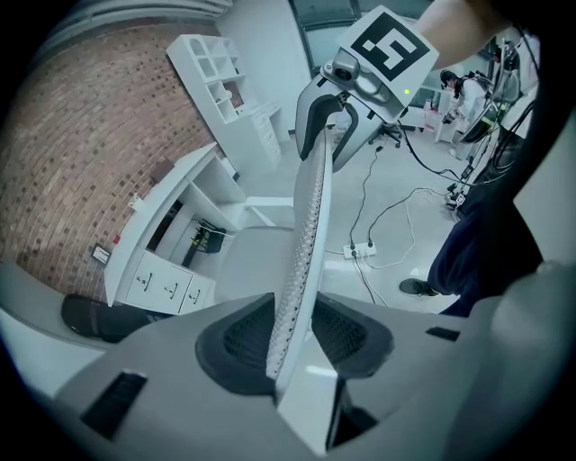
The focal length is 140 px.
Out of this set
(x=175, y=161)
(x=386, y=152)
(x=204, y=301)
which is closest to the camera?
(x=204, y=301)

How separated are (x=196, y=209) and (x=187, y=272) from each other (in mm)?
606

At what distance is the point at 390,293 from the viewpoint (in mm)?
680

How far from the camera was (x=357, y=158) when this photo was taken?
1.402 m

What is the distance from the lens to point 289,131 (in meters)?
2.165

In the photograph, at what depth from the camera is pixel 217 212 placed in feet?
3.405

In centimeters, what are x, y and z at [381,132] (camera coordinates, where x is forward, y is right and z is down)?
(150.0, 130.2, -136.1)

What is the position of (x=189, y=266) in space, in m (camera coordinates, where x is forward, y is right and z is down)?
(1.204, -1.054, 0.414)

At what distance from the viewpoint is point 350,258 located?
33.91 inches

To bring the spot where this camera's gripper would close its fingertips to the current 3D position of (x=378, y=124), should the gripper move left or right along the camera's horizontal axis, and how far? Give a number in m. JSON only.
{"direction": "right", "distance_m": 0.093}

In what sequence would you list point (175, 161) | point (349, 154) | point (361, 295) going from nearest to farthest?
point (349, 154) < point (361, 295) < point (175, 161)

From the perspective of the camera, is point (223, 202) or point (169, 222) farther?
point (223, 202)

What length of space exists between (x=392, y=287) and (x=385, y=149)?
5.412ft

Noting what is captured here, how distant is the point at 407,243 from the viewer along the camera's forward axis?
2.615ft

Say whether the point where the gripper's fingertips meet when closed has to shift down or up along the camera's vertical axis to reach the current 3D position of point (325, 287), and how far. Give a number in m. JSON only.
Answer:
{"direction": "down", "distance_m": 0.331}

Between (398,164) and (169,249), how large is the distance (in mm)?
2473

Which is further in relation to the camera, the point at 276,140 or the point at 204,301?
the point at 276,140

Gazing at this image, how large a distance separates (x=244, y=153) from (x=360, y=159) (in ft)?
4.566

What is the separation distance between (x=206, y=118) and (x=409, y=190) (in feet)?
7.388

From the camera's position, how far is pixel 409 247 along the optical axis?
77.9 centimetres

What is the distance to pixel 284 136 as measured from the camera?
2.112m

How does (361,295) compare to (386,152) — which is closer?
(361,295)

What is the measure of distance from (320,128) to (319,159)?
7.0 cm

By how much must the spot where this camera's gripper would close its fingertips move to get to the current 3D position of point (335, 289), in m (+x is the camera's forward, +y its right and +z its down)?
(0.679, 0.274, 0.337)

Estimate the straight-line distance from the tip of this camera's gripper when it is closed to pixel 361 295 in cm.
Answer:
83.4

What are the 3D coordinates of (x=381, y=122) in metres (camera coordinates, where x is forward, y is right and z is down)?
(0.115, 0.104, -0.120)

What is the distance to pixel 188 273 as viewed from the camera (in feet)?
2.551
